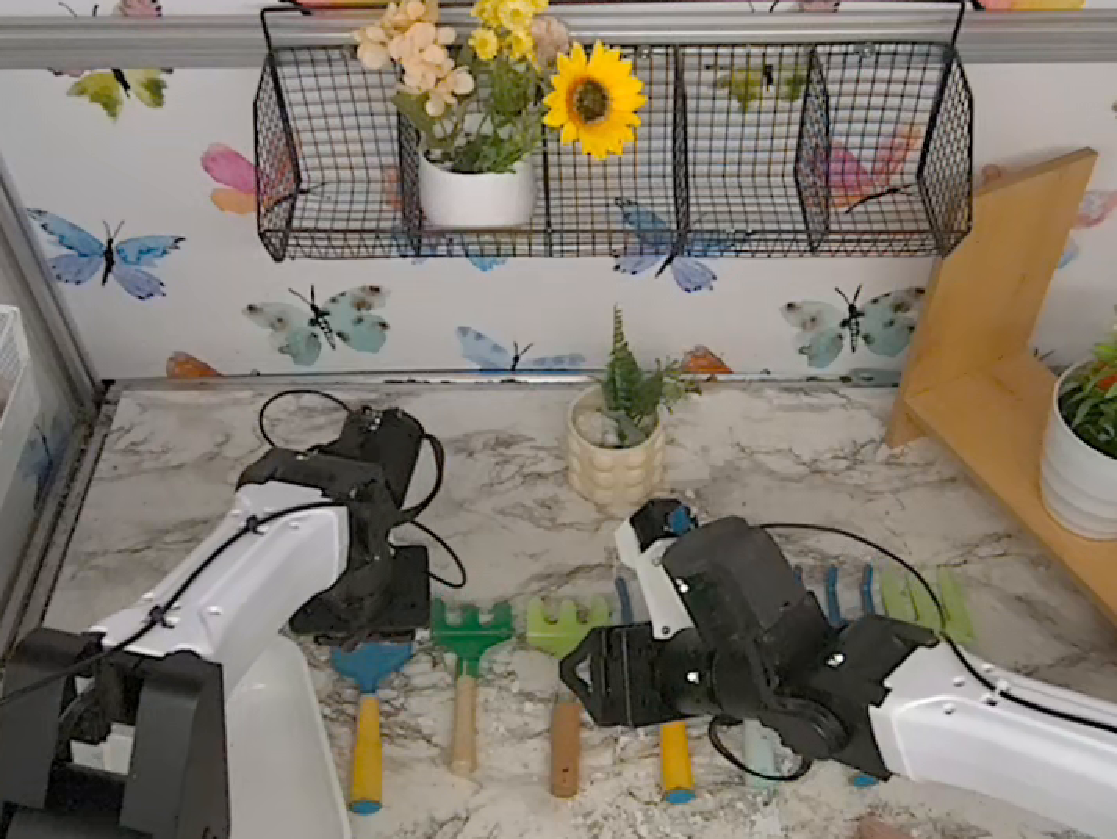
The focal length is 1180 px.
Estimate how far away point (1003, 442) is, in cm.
111.0
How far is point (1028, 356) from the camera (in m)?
1.156
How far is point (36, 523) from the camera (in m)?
1.190
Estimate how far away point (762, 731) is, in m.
0.960
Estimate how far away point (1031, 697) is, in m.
0.569
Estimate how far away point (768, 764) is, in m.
0.946
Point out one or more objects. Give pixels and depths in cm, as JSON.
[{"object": "small woven pot plant", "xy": [615, 432], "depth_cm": 112.7}, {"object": "white pot yellow flowers", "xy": [477, 97], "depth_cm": 88.5}]
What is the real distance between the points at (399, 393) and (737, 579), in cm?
66.5
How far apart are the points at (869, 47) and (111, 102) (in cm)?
64.0
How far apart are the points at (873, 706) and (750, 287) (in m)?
0.671
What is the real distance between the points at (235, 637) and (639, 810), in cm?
45.9
